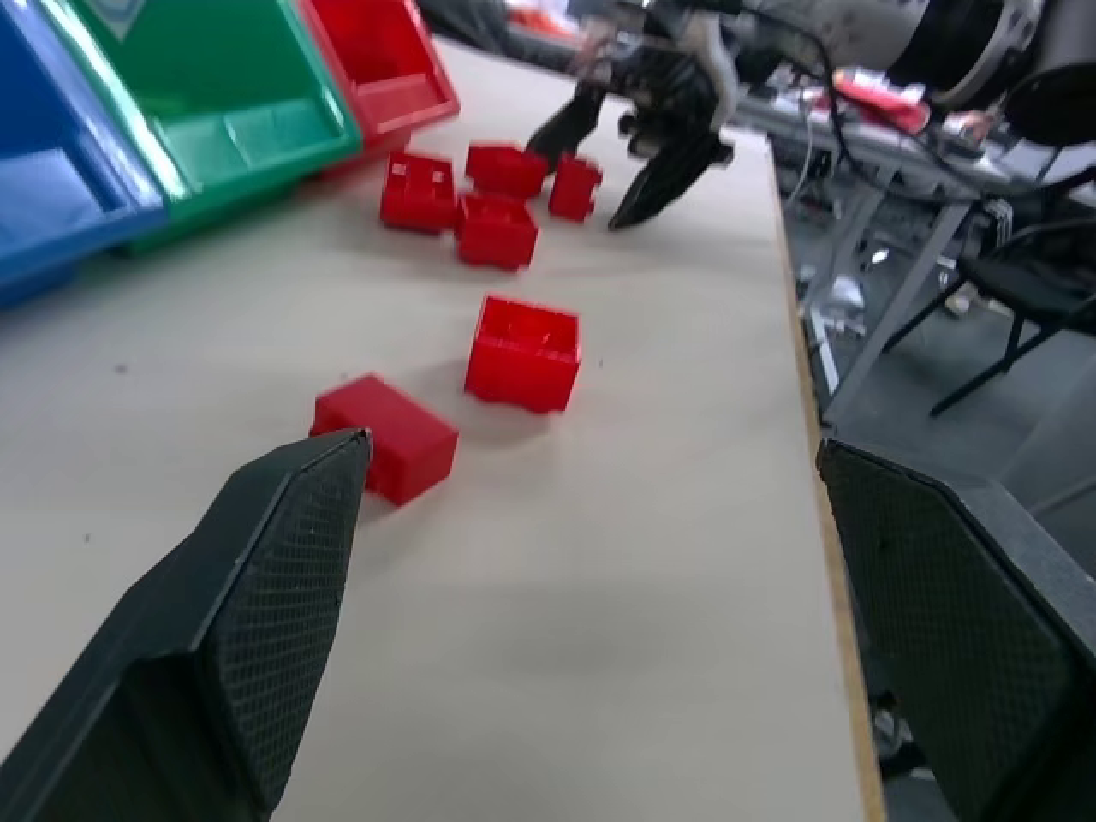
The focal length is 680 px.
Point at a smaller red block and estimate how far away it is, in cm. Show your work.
Pixel: (420, 189)
Endpoints: (383, 187), (456, 199)
Span in the image = √((456 − 383)² + (199 − 187)²) = 74 px
Real span ≈ 3.3 cm
Depth = focal length × real span ÷ span in the image = 680 × 3.3 ÷ 74 = 30.3 cm
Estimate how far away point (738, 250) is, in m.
0.386
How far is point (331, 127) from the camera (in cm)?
29.3
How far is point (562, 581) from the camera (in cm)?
15.8
